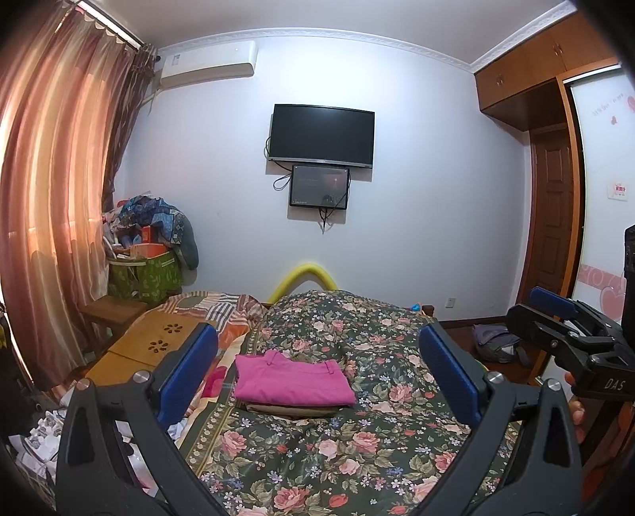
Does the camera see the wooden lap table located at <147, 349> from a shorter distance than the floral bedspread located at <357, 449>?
no
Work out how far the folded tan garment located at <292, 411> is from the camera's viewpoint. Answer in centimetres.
43.3
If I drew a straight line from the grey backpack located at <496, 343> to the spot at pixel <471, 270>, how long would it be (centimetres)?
76.0
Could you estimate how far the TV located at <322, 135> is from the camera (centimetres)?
154.0
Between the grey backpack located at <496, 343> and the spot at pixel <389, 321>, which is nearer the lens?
spot at pixel <389, 321>
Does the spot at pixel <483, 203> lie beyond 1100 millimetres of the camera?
yes
